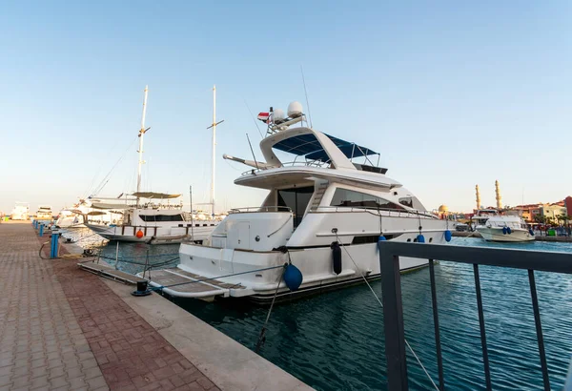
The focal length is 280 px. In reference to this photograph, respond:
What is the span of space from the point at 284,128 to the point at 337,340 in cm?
843

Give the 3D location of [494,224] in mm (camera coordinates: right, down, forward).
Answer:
(24090, 3363, 32500)

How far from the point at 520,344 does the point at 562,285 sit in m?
7.50

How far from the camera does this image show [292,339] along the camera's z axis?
562 centimetres

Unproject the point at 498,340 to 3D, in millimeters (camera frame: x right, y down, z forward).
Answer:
(4187, 2870, 5547)

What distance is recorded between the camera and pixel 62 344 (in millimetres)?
3934

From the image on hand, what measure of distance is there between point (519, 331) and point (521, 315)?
129 cm

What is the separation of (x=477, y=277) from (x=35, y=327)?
621cm

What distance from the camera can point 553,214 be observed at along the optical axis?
68625 mm

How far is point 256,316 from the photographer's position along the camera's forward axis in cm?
693

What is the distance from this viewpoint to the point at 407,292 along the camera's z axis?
9062 millimetres

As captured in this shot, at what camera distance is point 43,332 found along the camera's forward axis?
14.4 feet

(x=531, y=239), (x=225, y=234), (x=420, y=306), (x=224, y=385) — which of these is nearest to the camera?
(x=224, y=385)

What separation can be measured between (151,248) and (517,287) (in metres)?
24.4

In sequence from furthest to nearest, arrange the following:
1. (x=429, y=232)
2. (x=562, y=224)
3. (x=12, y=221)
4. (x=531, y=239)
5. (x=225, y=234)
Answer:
(x=12, y=221), (x=562, y=224), (x=531, y=239), (x=429, y=232), (x=225, y=234)

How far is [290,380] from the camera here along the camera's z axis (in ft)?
9.85

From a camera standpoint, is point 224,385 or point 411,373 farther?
point 411,373

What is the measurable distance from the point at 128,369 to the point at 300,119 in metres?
9.94

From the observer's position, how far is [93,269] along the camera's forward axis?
30.5ft

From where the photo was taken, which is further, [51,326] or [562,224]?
[562,224]

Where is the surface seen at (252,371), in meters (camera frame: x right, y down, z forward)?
(-0.38, 2.00, 3.19)

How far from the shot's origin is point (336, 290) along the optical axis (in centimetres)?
891

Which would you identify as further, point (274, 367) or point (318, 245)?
point (318, 245)
